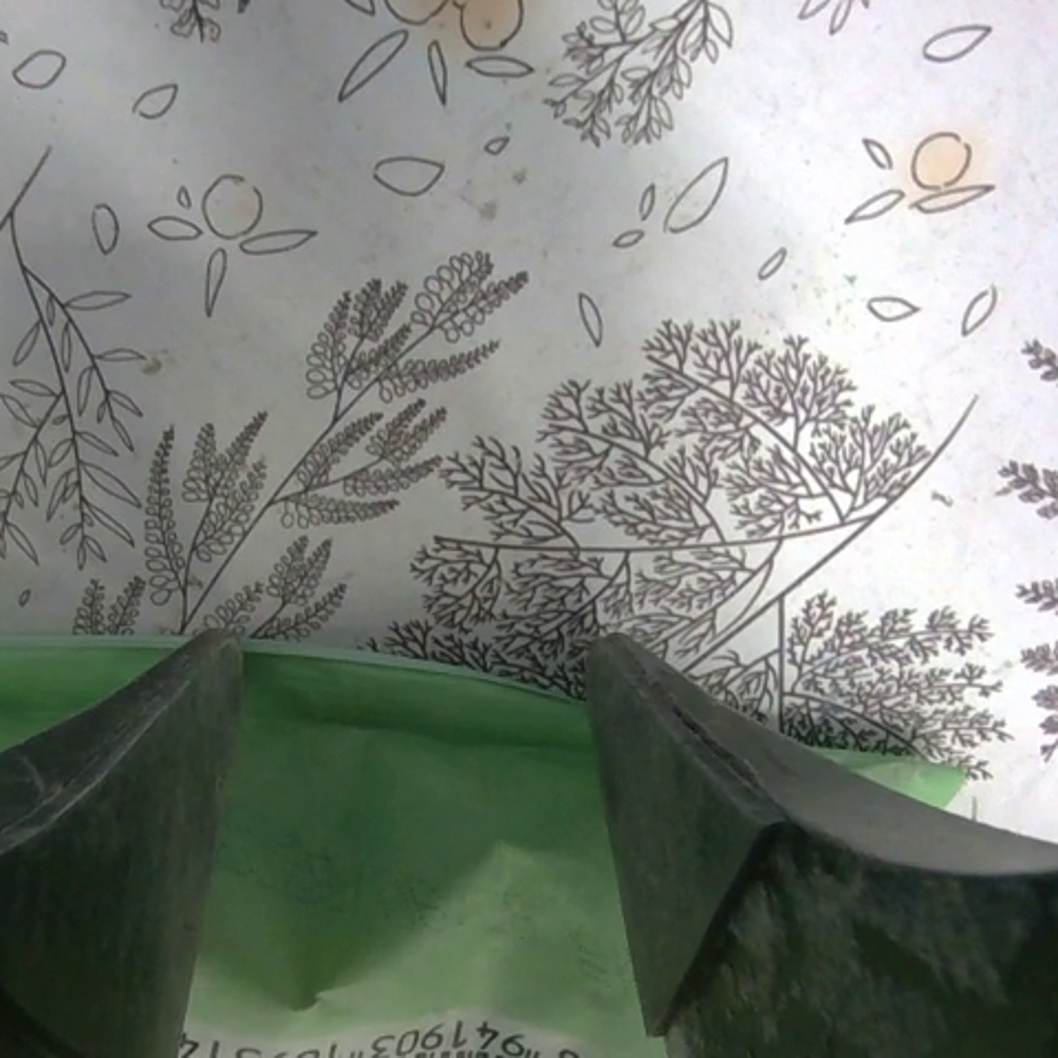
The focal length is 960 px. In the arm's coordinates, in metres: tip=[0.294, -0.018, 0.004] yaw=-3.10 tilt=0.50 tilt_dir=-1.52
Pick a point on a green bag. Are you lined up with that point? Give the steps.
Green bag: at (413, 935)
Spot straight below the gripper: (414, 649)
Gap right in the image ~ 0.000 m
Gap up in the image ~ -0.047 m
Image right, in the arm's axes = (cos(yaw), sin(yaw)) = (cos(-3.10), sin(-3.10)) = (-0.999, -0.042)
Image up, in the arm's axes = (-sin(yaw), cos(yaw)) = (0.042, -0.999)
Move = gap right * image right + gap up * image up = 0.000 * (-0.999, -0.042) + (-0.047) * (0.042, -0.999) = (-0.002, 0.047) m
New position = tip + move = (0.294, -0.018) + (-0.002, 0.047) = (0.292, 0.029) m
Distance to move = sqrt((-0.002)**2 + 0.047**2) = 0.047 m
Lined up (within 0.02 m)? 0.047 >= 0.02, so no
